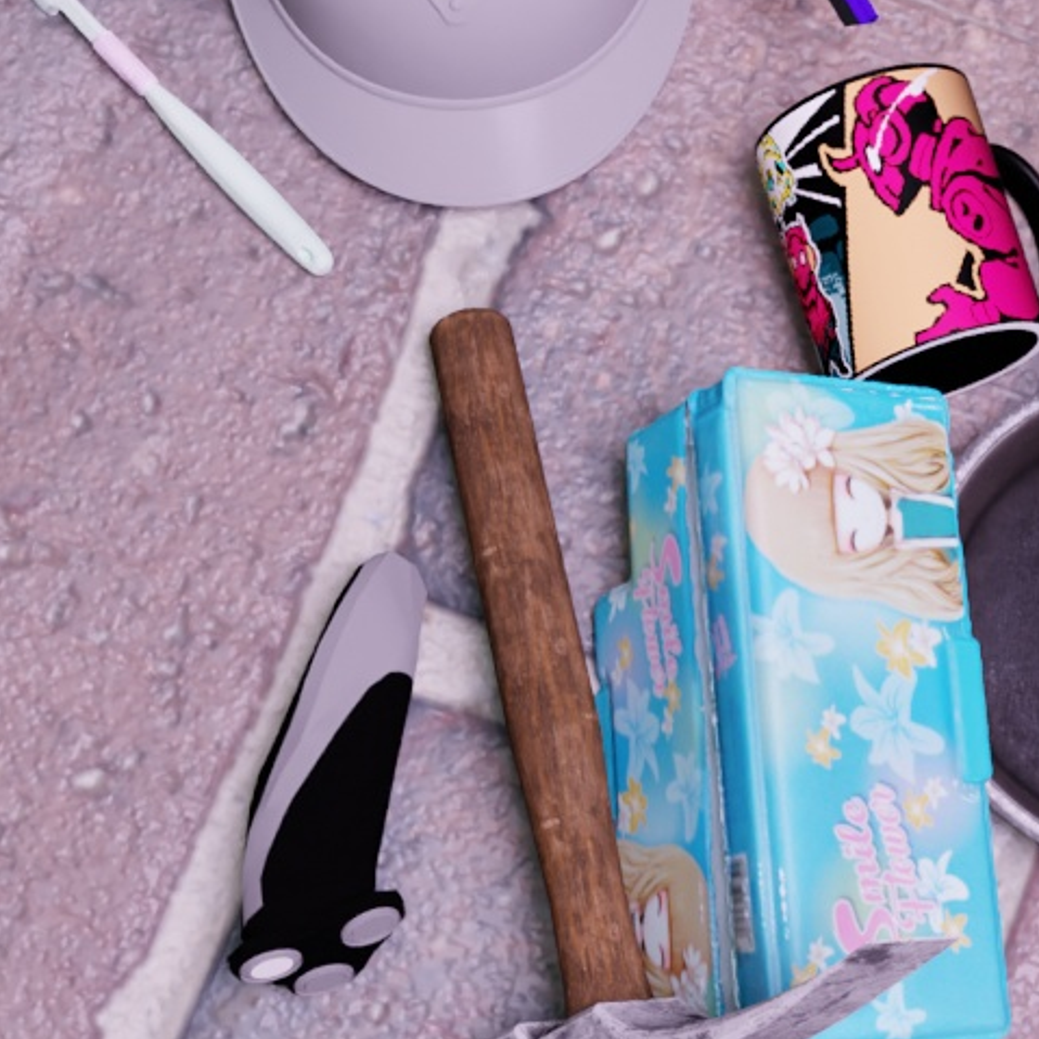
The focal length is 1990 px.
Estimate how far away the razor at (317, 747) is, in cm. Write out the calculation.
Opposite edges: (368, 559), (312, 994)
Physical size across the line of sight: about 15.4 cm
Size in the image = sqrt((368 - 312)^2 + (994 - 559)^2) = 439 px
Distance from the camera = focal length * physical size / size in the image = 1990 * 15.4 / 439 = 69.8 cm
